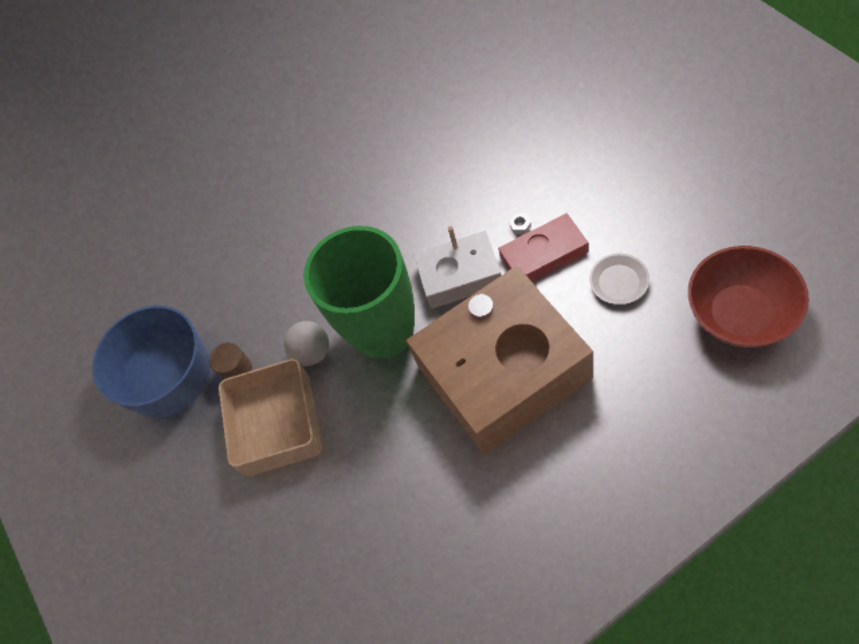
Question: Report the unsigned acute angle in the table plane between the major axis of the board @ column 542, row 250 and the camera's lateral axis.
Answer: 26 degrees

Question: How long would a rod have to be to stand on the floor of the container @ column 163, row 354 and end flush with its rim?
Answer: 42 mm

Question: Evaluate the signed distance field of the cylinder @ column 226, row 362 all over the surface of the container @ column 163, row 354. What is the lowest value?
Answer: 7 mm

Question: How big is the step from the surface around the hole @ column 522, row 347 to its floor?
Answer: 24 mm

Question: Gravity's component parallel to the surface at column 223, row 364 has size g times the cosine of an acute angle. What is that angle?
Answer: 88 degrees

